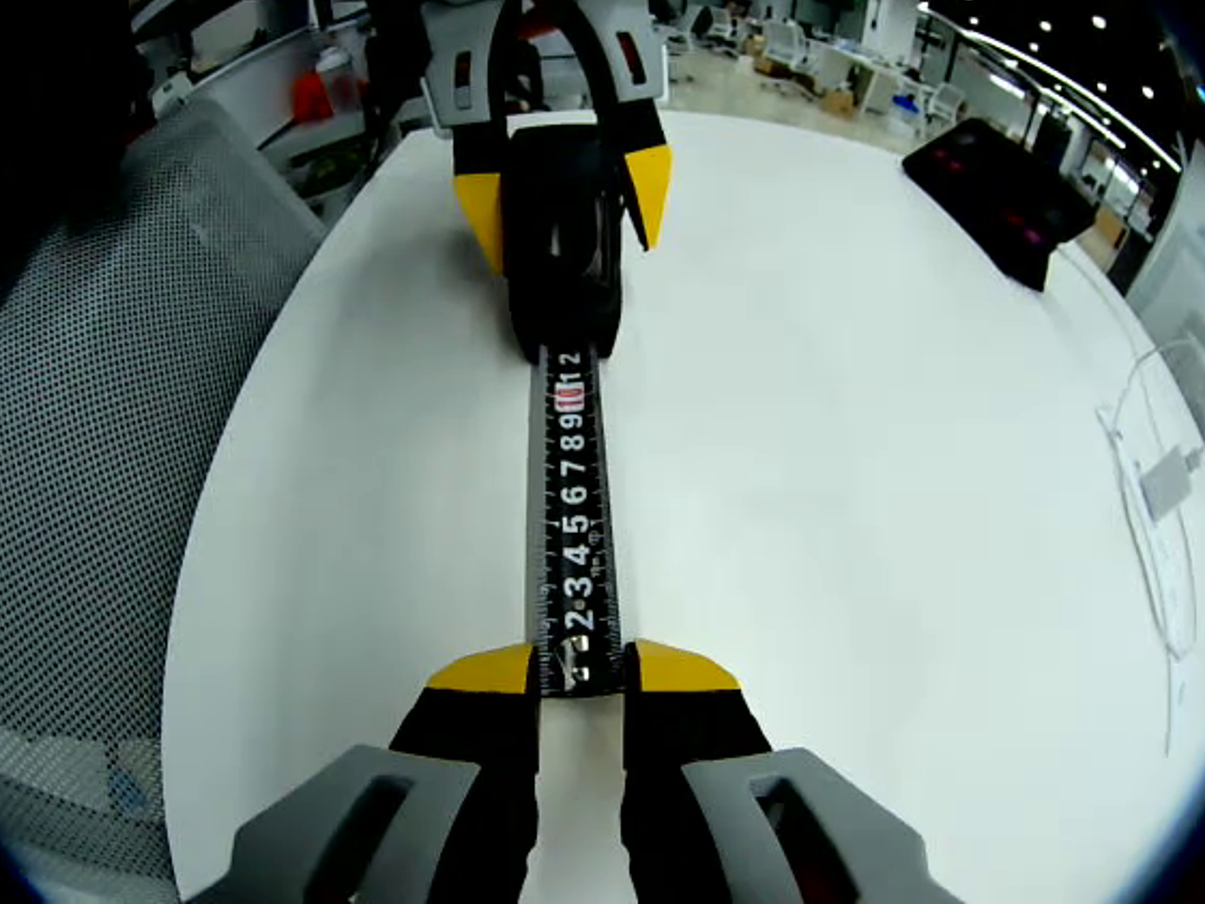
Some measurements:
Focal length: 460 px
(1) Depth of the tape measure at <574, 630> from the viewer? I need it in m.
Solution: 0.117 m or so.
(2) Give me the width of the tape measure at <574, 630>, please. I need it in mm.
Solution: Close to 24 mm.
